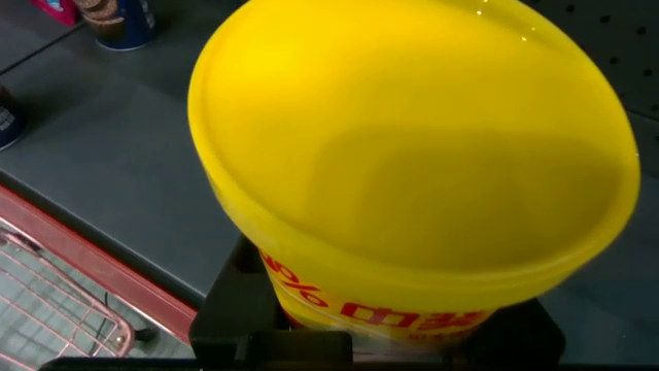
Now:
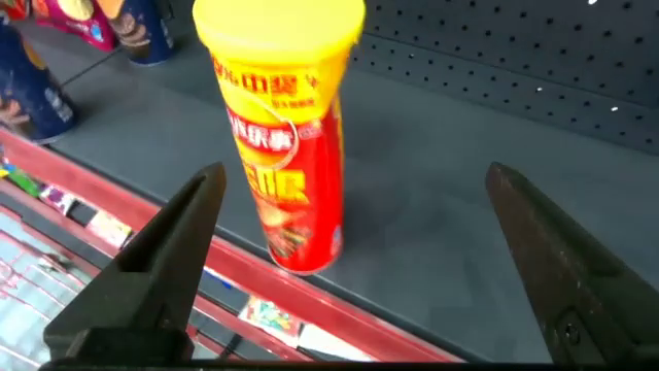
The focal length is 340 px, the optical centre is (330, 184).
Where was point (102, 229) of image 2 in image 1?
hidden
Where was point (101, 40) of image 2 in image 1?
[59, 9]
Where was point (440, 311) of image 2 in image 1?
out of view
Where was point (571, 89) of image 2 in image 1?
out of view
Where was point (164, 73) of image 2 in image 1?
[142, 63]
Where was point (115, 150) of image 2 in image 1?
[73, 177]
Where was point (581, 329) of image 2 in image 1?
on the gripper
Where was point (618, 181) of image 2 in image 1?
out of view
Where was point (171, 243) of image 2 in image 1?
on the gripper
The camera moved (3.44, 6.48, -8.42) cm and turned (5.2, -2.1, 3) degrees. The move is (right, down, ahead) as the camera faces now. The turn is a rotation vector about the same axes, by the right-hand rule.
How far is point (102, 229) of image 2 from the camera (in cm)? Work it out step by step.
In image 1: hidden, so can't triangulate
Depth by eye ≈ 76.6 cm
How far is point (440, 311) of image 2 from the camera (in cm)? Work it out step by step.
In image 1: out of view, so can't triangulate
Depth by eye ≈ 26.4 cm
